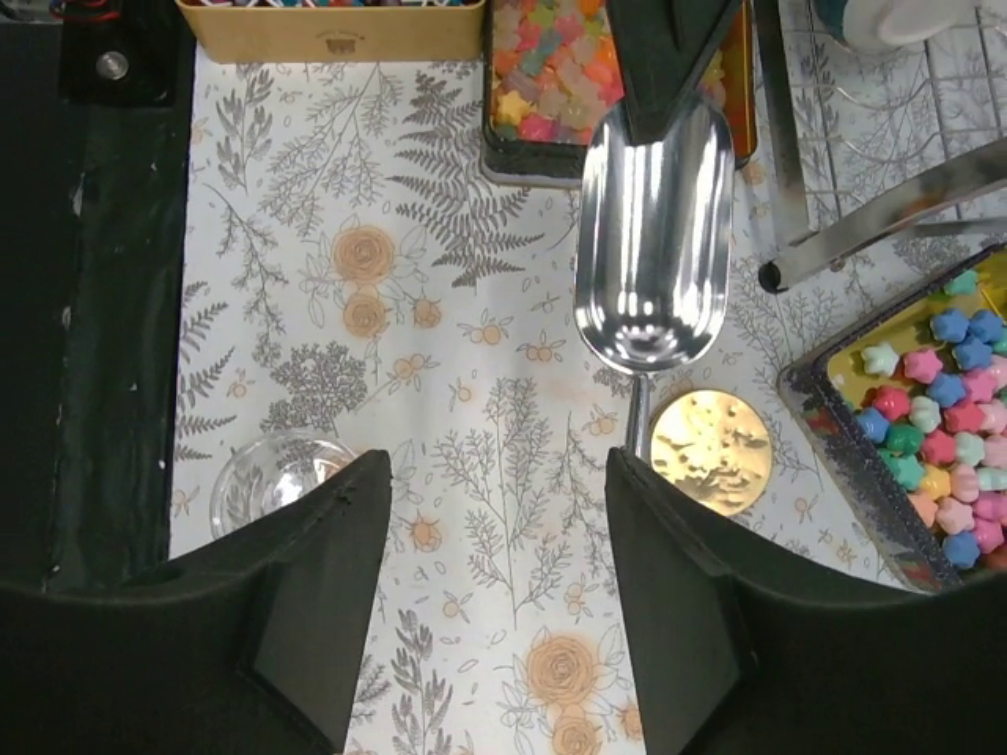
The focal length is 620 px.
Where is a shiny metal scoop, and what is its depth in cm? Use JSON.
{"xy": [655, 200], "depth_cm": 23.5}
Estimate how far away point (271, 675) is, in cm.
7.4
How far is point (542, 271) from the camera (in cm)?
41.2
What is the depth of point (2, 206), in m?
0.39
